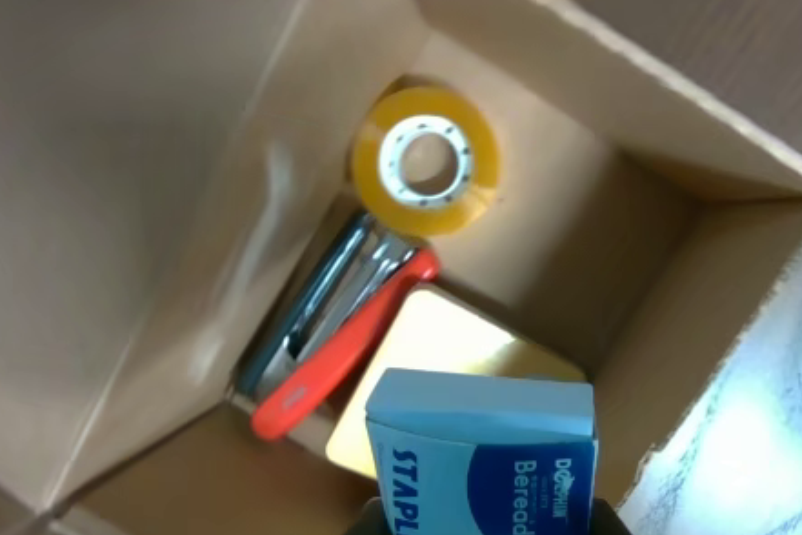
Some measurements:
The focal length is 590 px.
width (the tape roll) ... 2.2 inches
the tape roll camera depth ... 8.9 inches
